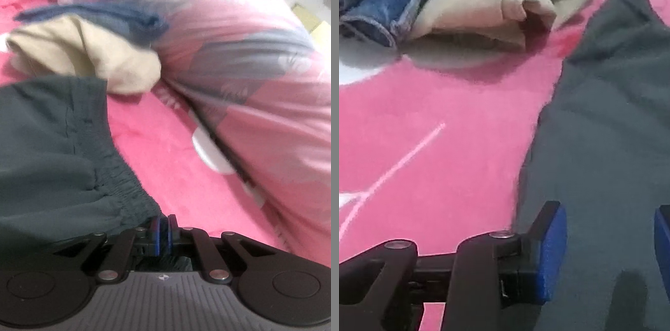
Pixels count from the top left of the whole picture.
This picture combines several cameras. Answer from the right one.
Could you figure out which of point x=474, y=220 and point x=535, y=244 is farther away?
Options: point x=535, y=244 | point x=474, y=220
point x=474, y=220
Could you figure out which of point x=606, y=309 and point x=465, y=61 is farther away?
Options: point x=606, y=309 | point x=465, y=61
point x=465, y=61
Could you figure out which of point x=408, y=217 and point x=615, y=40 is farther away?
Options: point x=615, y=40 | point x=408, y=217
point x=615, y=40
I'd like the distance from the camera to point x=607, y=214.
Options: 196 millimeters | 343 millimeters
196 millimeters
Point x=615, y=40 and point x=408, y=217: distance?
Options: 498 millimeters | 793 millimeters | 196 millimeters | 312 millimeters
196 millimeters
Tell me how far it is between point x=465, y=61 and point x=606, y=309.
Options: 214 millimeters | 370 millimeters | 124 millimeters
214 millimeters
